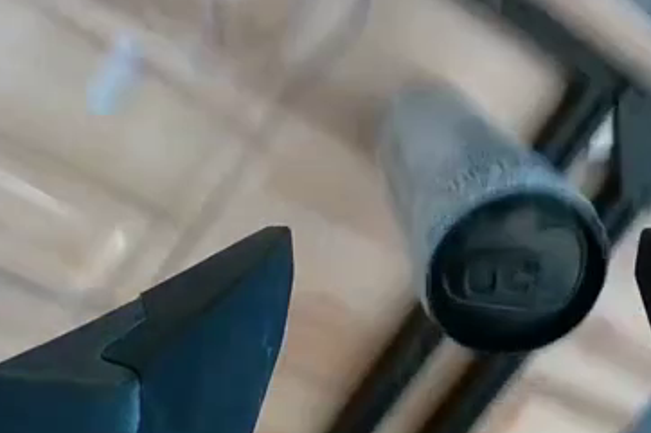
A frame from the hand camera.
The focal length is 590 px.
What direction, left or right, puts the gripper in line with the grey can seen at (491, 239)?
Right
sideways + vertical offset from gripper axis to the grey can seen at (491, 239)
1.2 centimetres to the right, 2.4 centimetres down
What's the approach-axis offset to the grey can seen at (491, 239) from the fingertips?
4.7 centimetres
